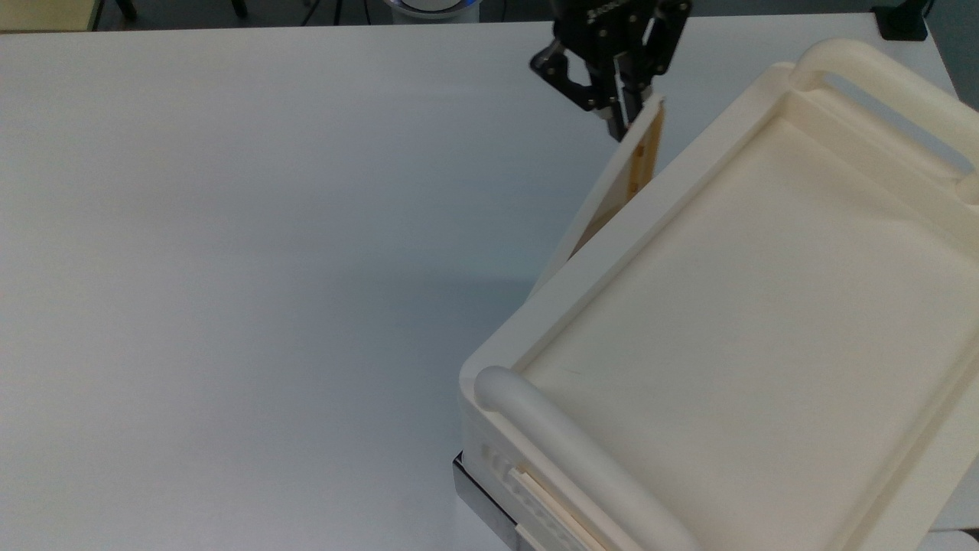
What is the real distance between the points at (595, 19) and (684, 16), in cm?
7.6
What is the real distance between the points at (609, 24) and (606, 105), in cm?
6.7
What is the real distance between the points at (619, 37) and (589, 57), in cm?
2.8
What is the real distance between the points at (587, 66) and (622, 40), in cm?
3.7
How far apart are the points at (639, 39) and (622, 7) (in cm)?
2.8
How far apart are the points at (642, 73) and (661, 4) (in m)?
0.05
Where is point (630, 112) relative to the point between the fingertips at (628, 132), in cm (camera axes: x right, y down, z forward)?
0.0, -1.5, -0.9
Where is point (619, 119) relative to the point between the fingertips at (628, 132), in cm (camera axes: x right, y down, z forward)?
-1.2, -0.6, -2.4
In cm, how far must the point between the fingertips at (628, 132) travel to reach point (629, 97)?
3.2
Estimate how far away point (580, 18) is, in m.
0.50
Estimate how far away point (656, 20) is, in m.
0.53
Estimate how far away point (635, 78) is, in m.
0.55
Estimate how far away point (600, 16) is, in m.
0.51
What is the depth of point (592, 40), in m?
0.51
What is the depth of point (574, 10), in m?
0.50
